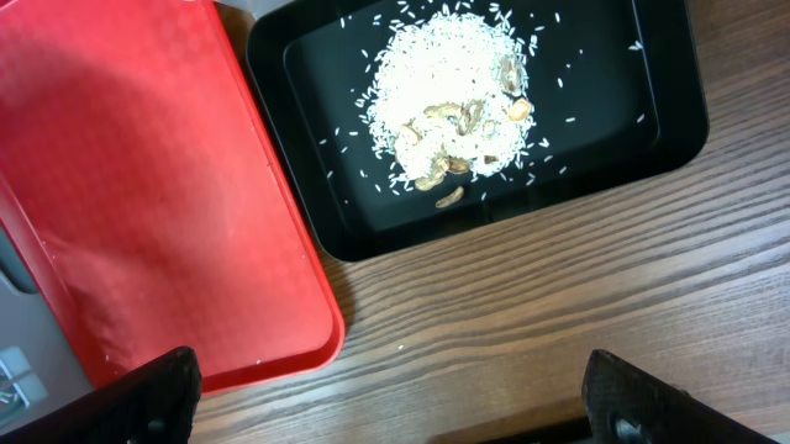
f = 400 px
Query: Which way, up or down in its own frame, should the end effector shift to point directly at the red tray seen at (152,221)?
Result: Go down.
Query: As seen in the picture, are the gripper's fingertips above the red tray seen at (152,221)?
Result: Nope.
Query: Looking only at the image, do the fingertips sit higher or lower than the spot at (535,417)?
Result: In the image, the fingertips appear higher than the spot at (535,417).
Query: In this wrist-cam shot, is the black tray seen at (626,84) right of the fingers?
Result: yep
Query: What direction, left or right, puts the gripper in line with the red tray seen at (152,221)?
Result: Left, that's it.
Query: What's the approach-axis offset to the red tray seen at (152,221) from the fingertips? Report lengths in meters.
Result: 0.265 m more.
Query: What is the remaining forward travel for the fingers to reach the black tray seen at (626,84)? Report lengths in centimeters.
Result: 22.2 cm along the approach axis.
